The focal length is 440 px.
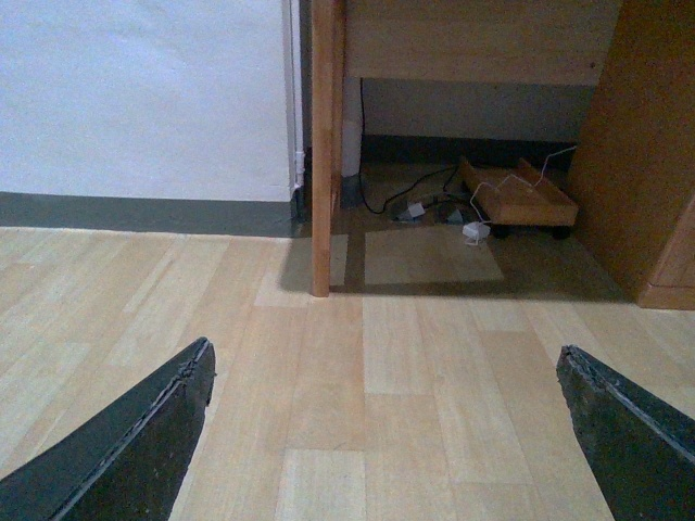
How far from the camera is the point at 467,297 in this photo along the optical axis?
39.51 inches

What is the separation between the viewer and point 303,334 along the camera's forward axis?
0.871 metres

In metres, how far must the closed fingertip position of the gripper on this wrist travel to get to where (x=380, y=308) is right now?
0.856

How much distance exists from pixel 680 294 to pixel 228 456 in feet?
3.354

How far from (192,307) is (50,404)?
1.013ft

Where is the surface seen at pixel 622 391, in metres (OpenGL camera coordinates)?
(0.052, -0.024, -0.081)

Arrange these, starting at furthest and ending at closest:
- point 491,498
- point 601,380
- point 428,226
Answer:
point 428,226 > point 491,498 > point 601,380

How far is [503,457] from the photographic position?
643 mm

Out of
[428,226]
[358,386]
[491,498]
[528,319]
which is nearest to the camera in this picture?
[491,498]

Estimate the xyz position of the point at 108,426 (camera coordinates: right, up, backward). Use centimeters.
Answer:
(-3.9, -2.6, -7.0)

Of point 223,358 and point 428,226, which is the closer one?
point 223,358

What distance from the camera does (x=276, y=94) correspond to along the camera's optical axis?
3.431ft

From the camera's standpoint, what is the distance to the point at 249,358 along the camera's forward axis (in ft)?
2.651

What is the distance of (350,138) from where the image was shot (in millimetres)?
1280

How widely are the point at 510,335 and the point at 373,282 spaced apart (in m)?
0.330

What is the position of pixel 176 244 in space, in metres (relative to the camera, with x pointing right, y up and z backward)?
(-0.456, 0.059, -1.156)

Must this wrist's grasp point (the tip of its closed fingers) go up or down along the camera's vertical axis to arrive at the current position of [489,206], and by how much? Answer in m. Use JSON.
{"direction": "up", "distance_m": 0.206}

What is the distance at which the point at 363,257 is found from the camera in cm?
114.0

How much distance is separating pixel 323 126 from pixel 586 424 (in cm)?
77.4

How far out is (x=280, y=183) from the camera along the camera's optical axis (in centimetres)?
115.3

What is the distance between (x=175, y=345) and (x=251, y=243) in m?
0.420

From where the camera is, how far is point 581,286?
1.070 m

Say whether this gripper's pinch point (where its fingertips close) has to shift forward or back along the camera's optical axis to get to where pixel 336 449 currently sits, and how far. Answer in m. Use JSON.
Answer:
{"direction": "forward", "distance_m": 0.546}

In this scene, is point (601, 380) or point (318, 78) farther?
point (318, 78)

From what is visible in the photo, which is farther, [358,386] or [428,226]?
[428,226]

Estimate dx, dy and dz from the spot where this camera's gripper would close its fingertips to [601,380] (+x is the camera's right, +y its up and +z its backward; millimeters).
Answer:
(42, -1, 16)

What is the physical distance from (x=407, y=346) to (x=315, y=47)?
571mm
